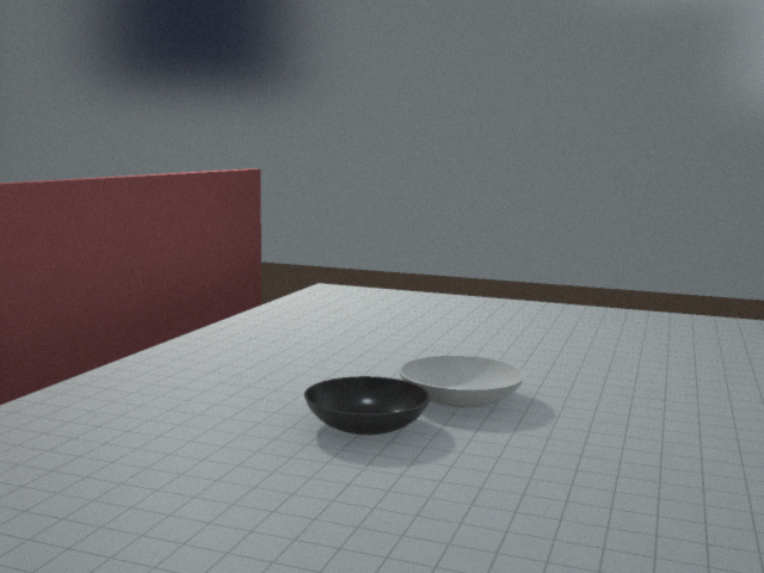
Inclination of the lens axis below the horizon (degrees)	10 deg
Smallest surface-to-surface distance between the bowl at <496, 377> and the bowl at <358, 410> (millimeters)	6 millimetres
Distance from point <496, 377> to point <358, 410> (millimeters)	183 millimetres
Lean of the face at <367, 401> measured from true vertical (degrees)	54 deg
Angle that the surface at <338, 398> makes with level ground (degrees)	46 deg
